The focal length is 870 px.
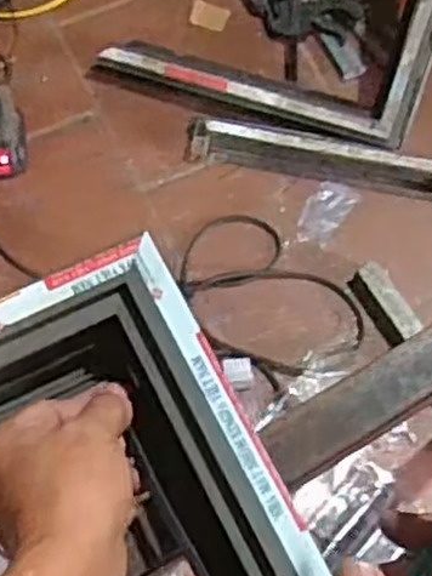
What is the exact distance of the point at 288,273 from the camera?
1445 mm

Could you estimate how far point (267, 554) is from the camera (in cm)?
43.2

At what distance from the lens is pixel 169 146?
5.041 feet

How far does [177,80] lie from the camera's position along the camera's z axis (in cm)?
156.2

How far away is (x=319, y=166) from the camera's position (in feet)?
4.953

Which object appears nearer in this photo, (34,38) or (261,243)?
(261,243)

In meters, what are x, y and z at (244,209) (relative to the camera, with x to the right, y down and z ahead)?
(0.049, -0.135, 1.485)

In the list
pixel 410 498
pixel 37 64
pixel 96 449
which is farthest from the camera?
pixel 37 64

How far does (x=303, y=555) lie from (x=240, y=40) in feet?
4.426

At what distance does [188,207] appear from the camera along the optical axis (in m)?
1.501

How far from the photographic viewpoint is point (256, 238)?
57.87 inches

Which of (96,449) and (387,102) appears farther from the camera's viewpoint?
(387,102)

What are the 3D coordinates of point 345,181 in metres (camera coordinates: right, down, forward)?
(0.226, -0.187, 1.511)

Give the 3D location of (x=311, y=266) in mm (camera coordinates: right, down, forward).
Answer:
(160, -37, 1447)

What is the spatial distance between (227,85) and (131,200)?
26.5 centimetres

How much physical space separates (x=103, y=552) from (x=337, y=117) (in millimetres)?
1191

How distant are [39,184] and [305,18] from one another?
23.06 inches

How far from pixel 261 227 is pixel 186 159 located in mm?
186

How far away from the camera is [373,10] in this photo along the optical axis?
63.63 inches

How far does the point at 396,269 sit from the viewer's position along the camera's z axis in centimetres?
151.3

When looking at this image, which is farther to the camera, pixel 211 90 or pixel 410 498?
pixel 211 90

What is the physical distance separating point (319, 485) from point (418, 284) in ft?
1.380

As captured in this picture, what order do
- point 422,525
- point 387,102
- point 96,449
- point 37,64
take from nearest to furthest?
1. point 422,525
2. point 96,449
3. point 387,102
4. point 37,64
